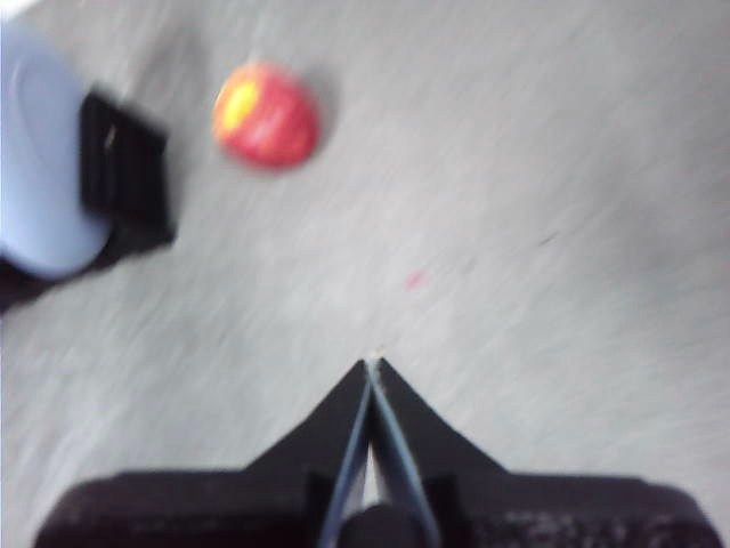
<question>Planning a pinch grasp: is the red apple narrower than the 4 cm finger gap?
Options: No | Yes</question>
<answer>No</answer>
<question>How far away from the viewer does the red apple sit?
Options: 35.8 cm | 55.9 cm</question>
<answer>35.8 cm</answer>
